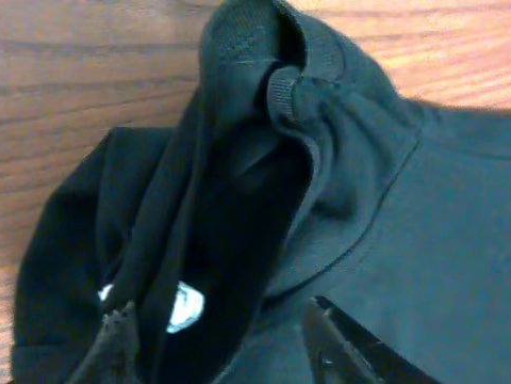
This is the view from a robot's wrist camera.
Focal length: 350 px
fingertips to the fabric near (x=339, y=191) - 0.07 m.
